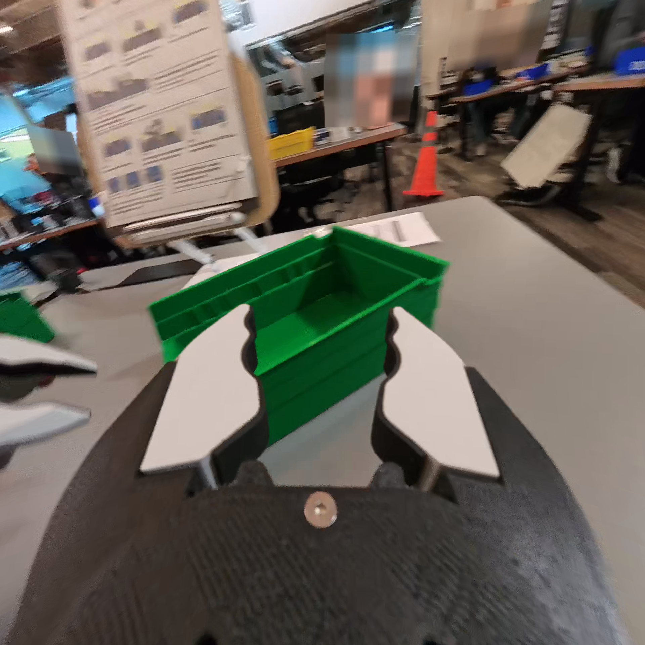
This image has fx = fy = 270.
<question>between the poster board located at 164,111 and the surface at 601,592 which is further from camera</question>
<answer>The poster board located at 164,111.</answer>
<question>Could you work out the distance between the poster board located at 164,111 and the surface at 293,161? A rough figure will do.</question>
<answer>~1.33 m.</answer>
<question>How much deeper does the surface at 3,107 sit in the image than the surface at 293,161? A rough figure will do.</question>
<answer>~3.35 m.</answer>
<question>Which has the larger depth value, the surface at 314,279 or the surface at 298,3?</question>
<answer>The surface at 298,3.</answer>
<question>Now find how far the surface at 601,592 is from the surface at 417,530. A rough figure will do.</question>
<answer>~0.03 m.</answer>
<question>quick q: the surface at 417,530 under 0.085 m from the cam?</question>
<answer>Yes.</answer>
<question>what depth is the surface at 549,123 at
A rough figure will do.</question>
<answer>~1.90 m.</answer>
